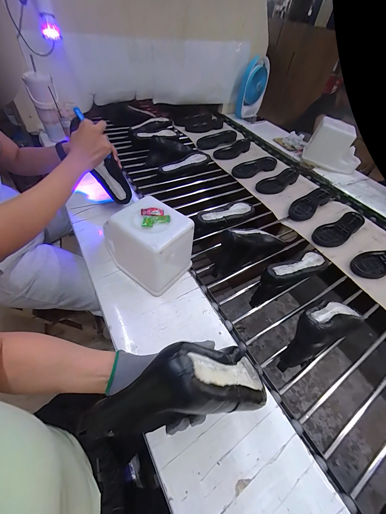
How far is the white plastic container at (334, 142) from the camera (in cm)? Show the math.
Edges: (305, 145), (360, 163)
Physical size ≈ 27.3 cm
Size in pixels = √((360 − 305)² + (163 − 145)²) = 58 px
Focal length ≈ 220 px
Distance = focal length × physical size ÷ size in pixels = 220 × 27.3 ÷ 58 = 103.6 cm
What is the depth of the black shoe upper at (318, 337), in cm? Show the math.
Edges: (276, 365), (358, 313)
Physical size ≈ 22.6 cm
Size in pixels = √((358 − 276)² + (365 − 313)²) = 97 px
Distance = focal length × physical size ÷ size in pixels = 220 × 22.6 ÷ 97 = 51.3 cm
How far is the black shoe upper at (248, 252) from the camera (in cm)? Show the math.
Edges: (211, 274), (282, 240)
Physical size ≈ 23.7 cm
Size in pixels = √((282 − 211)² + (274 − 240)²) = 79 px
Distance = focal length × physical size ÷ size in pixels = 220 × 23.7 ÷ 79 = 66.0 cm
